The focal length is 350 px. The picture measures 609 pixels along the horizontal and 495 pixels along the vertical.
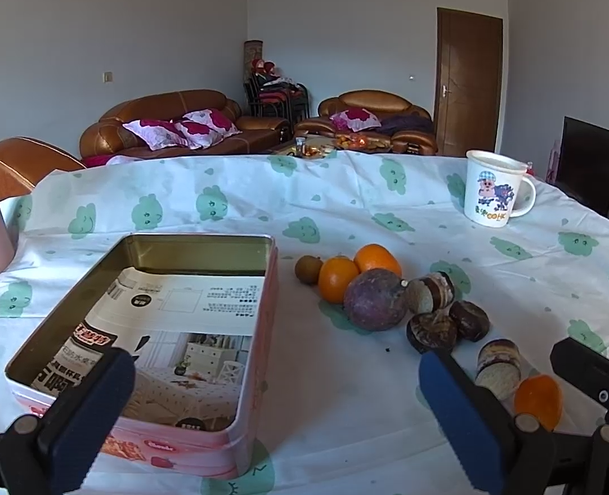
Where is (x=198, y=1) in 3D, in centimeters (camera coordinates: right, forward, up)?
(-116.7, 315.4, 290.1)

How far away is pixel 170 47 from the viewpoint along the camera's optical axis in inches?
117.16

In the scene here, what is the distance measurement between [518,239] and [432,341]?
0.31m

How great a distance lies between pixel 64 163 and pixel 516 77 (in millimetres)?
4540

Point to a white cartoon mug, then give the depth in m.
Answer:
(494, 188), 0.439 m

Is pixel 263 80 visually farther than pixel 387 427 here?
Yes

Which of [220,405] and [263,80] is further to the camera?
[263,80]

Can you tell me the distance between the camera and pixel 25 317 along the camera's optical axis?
23.9 cm

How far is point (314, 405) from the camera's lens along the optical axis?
0.660 feet

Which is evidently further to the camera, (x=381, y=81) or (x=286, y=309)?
(x=381, y=81)

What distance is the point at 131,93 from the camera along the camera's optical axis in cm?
267.4

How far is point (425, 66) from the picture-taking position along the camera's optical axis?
12.509 feet

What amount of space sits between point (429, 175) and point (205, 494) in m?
0.54

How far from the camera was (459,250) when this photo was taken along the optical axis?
392mm

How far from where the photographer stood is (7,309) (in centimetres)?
24.2

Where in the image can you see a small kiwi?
(308, 268)

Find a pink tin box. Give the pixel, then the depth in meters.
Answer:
(241, 436), 0.140 meters

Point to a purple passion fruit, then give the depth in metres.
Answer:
(377, 299), 0.245 metres

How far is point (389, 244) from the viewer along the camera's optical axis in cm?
38.9

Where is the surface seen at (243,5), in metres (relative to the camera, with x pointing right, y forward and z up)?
(-0.788, 3.965, 3.443)

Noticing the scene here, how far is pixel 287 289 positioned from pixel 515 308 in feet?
0.74
